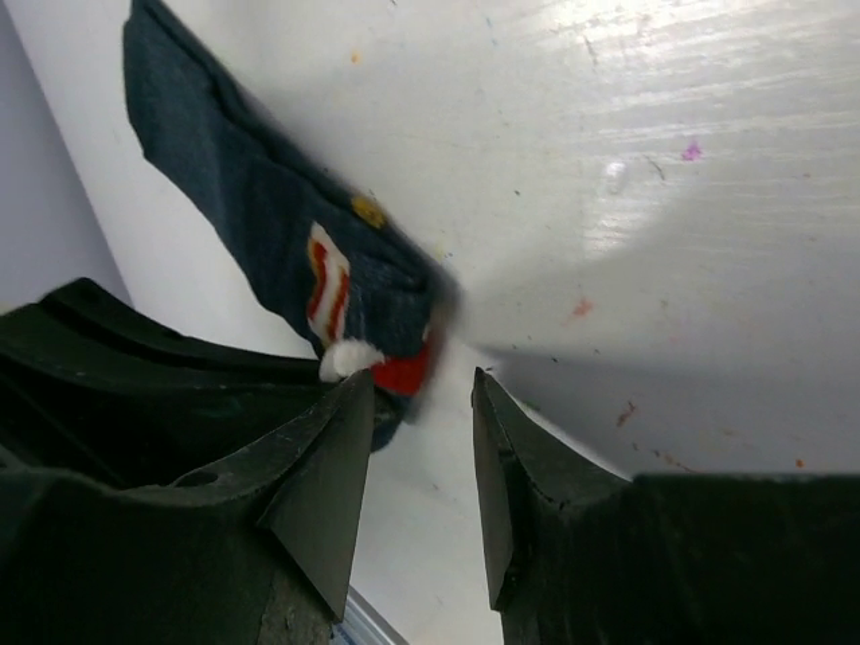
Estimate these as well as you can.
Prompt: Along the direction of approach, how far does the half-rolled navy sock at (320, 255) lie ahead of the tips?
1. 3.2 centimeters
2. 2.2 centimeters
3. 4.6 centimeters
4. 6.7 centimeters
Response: 3.

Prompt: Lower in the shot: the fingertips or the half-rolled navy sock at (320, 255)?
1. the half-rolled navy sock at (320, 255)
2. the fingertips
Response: 2.

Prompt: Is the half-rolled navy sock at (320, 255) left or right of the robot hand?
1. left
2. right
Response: 1.

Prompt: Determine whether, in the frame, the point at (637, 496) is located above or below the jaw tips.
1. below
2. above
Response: 1.

